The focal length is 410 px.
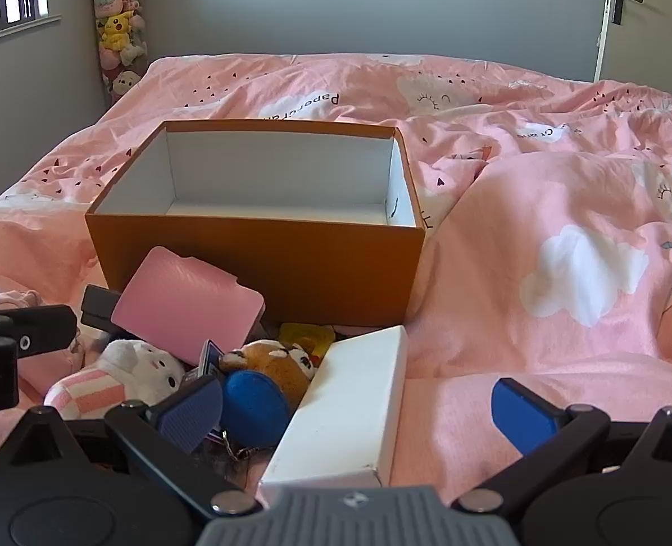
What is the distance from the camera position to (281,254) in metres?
0.340

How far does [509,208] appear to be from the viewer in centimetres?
42.3

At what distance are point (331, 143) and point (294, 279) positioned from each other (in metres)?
0.201

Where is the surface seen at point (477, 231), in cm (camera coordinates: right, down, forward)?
(16.2, -4.8, 43.9)

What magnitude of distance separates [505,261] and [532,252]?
34 millimetres

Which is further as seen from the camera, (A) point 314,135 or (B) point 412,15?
(B) point 412,15

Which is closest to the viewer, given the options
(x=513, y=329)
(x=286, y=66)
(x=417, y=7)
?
(x=513, y=329)

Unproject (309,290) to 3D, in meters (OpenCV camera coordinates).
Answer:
(-0.024, 0.016, 0.366)

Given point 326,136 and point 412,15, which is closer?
point 326,136

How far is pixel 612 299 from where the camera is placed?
280 millimetres

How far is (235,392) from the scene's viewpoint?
0.751 ft

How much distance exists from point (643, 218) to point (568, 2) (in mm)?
1751

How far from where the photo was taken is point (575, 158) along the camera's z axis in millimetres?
407

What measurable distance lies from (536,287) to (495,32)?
1.771 meters

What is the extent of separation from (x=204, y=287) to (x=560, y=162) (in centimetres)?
41.0

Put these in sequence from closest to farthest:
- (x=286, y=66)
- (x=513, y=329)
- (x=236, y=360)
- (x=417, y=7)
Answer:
(x=236, y=360), (x=513, y=329), (x=286, y=66), (x=417, y=7)

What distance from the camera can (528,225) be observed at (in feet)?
1.266

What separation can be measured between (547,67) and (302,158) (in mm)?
1759

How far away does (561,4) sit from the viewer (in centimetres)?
137.1

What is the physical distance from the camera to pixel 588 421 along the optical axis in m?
0.071

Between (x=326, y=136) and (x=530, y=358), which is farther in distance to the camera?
(x=326, y=136)

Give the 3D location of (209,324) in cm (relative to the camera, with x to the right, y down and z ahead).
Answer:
(-9.7, 4.0, 29.6)

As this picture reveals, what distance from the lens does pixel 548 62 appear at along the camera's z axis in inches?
61.66
